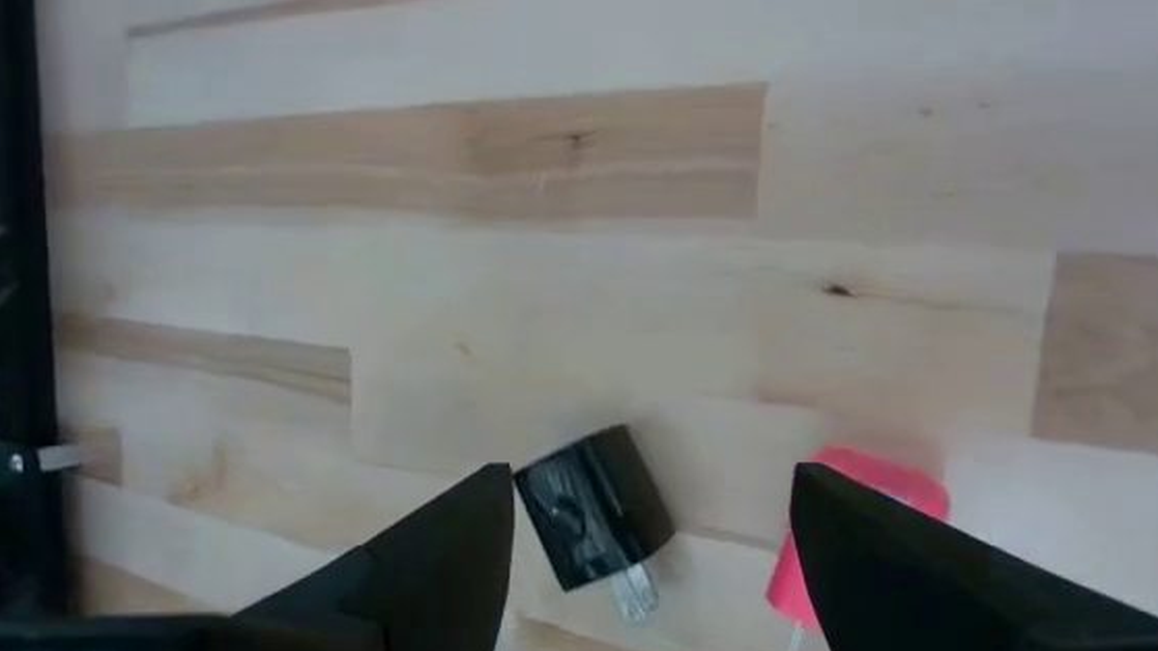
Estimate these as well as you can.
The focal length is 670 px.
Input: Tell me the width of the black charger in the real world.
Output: Approximately 1.5 inches.
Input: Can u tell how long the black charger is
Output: Approximately 2.2 inches.
